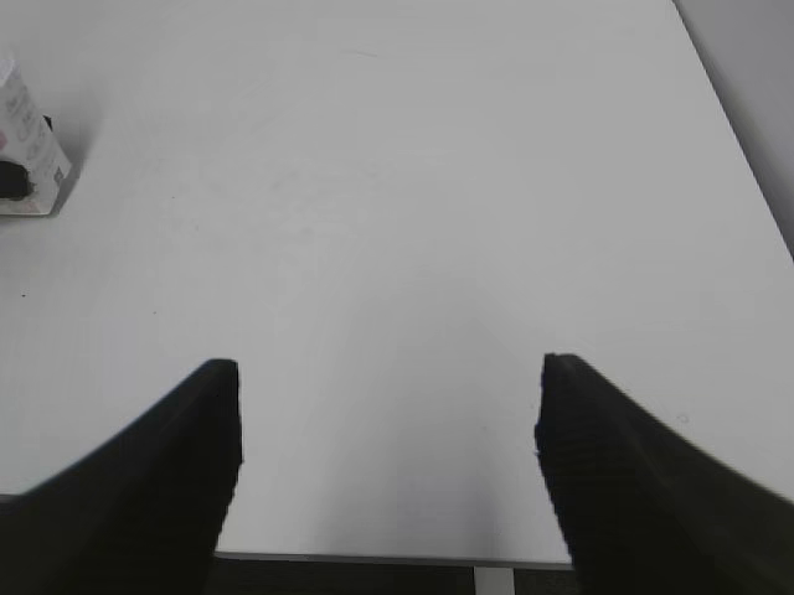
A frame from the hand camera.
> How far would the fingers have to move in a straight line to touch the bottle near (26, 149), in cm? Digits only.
38.1
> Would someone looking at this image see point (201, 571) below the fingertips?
yes
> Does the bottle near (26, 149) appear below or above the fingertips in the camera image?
above
